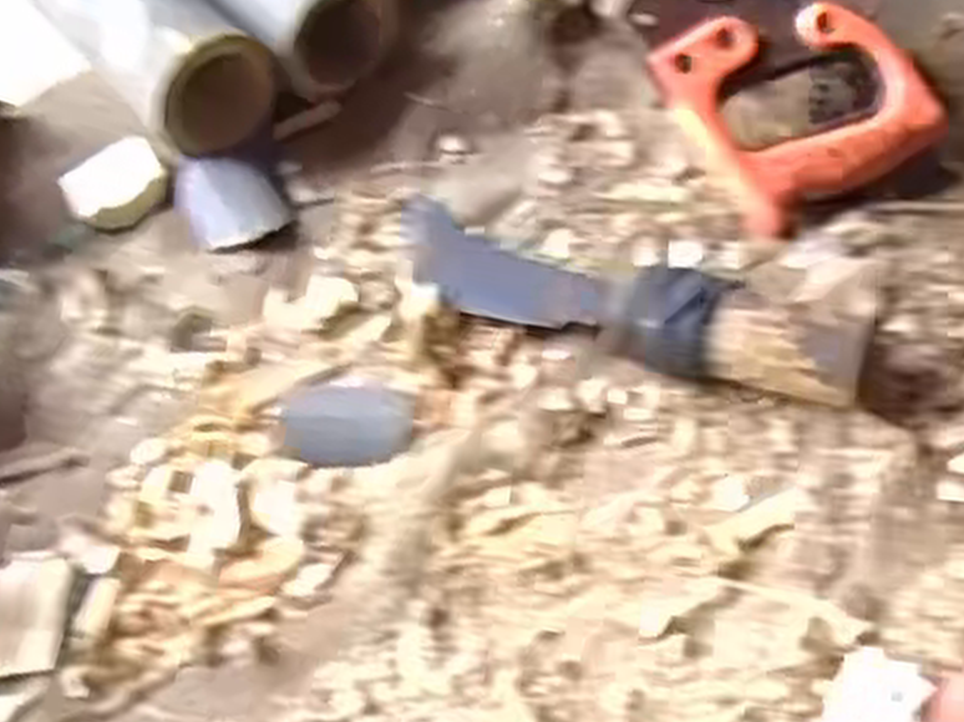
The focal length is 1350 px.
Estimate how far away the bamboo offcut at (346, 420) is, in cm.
61.1
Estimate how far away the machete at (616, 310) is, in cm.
62.6
